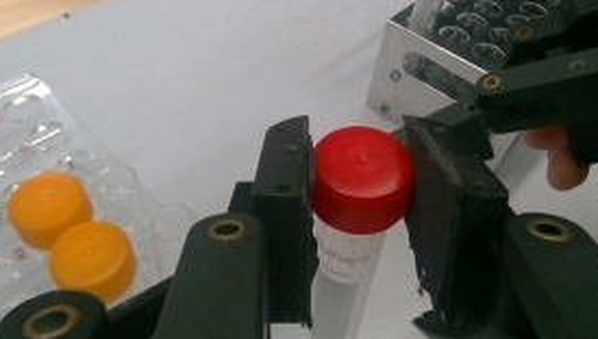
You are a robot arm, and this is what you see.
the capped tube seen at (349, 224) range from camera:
0.092 m
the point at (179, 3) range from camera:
0.406 m
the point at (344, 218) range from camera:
0.091 m
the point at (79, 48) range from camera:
0.358 m
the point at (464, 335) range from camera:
0.103 m
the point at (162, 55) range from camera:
0.362 m
